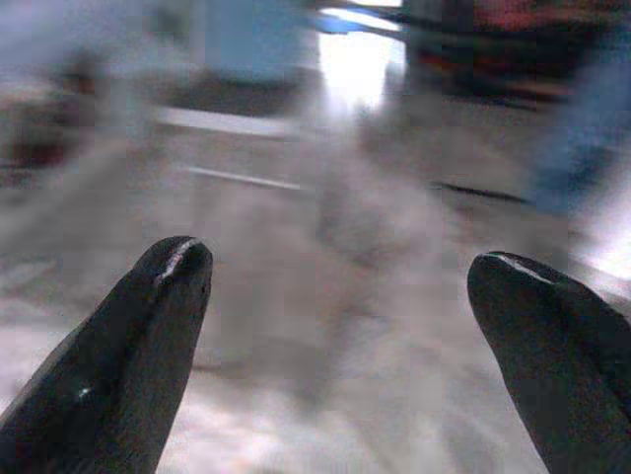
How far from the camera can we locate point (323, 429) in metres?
0.835

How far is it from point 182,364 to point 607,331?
0.081 m

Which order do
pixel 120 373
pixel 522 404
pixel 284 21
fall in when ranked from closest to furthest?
pixel 120 373
pixel 522 404
pixel 284 21

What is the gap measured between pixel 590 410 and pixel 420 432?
87.0cm

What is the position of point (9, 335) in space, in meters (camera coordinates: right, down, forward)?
(-0.722, 0.229, 0.930)

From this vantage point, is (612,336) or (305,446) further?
(305,446)

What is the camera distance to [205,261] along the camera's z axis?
0.097 m

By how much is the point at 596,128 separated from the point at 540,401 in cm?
108.2

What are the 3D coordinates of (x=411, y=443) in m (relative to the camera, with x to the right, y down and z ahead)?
(0.189, 0.423, 0.817)

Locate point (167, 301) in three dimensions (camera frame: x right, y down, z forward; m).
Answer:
(-0.028, 0.012, 0.074)

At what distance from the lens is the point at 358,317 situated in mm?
1007

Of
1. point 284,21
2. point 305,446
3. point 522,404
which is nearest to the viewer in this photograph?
point 522,404

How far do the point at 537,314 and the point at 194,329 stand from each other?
0.238 ft

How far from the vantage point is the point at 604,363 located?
62 millimetres

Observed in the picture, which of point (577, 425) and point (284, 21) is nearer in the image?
point (577, 425)

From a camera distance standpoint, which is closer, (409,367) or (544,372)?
(544,372)

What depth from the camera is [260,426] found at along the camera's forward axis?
2.742 feet

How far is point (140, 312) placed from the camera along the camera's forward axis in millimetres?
68

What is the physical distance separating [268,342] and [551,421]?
3.034 ft

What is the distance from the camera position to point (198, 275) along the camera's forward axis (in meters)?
0.091

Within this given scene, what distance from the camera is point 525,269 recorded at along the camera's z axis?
0.085m

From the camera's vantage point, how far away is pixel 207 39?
0.967m

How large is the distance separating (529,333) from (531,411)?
0.051 feet
